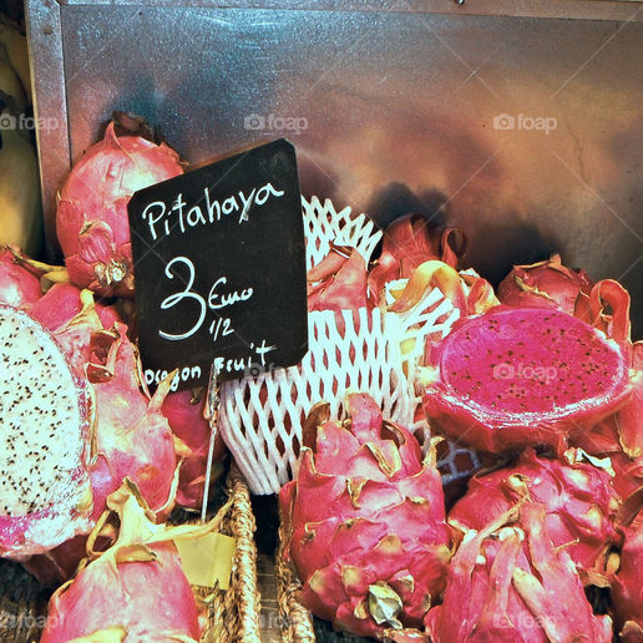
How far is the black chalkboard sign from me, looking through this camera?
about 0.72 m

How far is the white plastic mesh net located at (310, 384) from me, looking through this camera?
about 0.75 m

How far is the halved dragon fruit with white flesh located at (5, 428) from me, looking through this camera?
about 0.67 m

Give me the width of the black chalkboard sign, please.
about 0.09 m

